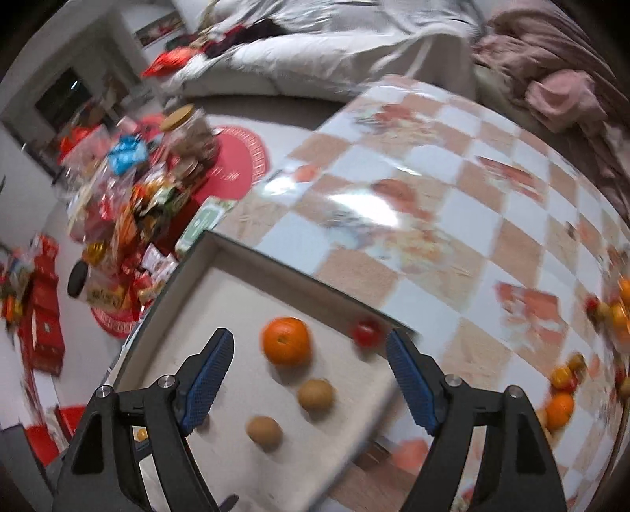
[request] Tell me the distance from the viewpoint to the surface at (254,372). [metres] No need to be exact.
[reply] 0.18 m.
[request] Let me know whether the surface at (348,444) is farther from the camera than 0.06 m.
[reply] Yes.
[request] If I'm looking through this camera, how far away is the surface at (496,186)? [metres] No need to be exact.
[reply] 0.21 m.
[request] If I drew a straight line from the surface at (496,186) to the surface at (294,122), how long would it be? [metres] No need to be exact.
[reply] 1.27 m.
[request] What depth does the camera see the surface at (294,122) at? [metres] No need to be exact.
[reply] 1.20 m.
[request] Out of the surface at (131,179) and the surface at (272,286), which is closer in?
[reply] The surface at (272,286).
[request] Checking: how far is the surface at (438,228) from my camera right now? [metres] No need to be exact.
[reply] 0.21 m.
[request] Distance from the surface at (272,286) to the surface at (254,372)? [metres] No need to be exact.
[reply] 0.08 m.
